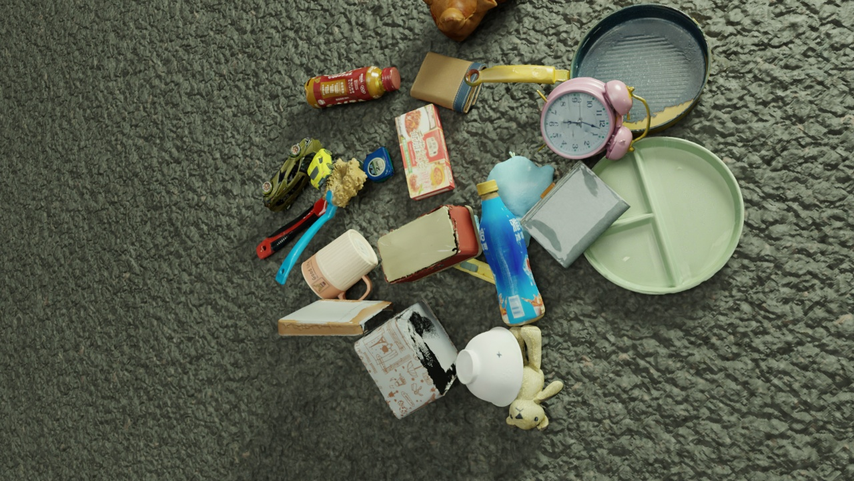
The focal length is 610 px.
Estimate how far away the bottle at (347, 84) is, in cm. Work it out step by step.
Endpoints: (305, 93), (400, 78)
Real span ≈ 17.4 cm
Span in the image = sqrt((400 - 305)^2 + (93 - 78)^2) = 96 px
Distance from the camera = focal length * real span / span in the image = 610 * 17.4 / 96 = 110.6 cm
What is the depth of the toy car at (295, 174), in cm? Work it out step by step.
Endpoints: (319, 140), (267, 208)
Real span ≈ 15.5 cm
Span in the image = sqrt((319 - 267)^2 + (208 - 140)^2) = 86 px
Distance from the camera = focal length * real span / span in the image = 610 * 15.5 / 86 = 109.9 cm
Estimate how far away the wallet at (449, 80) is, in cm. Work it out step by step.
Endpoints: (418, 72), (479, 91)
Real span ≈ 10.9 cm
Span in the image = sqrt((479 - 418)^2 + (91 - 72)^2) = 64 px
Distance from the camera = focal length * real span / span in the image = 610 * 10.9 / 64 = 103.9 cm
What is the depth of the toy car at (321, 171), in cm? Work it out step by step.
Endpoints: (329, 150), (311, 185)
Real span ≈ 6.8 cm
Span in the image = sqrt((329 - 311)^2 + (185 - 150)^2) = 39 px
Distance from the camera = focal length * real span / span in the image = 610 * 6.8 / 39 = 106.4 cm
